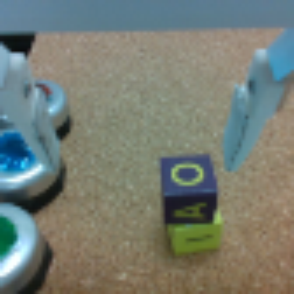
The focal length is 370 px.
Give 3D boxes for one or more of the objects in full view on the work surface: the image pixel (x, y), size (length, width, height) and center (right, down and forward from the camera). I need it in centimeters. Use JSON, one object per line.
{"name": "yellow-green letter block", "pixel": [187, 239], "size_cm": [3.8, 1.1, 3.3], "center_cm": [3.5, 6.3, 26.4]}

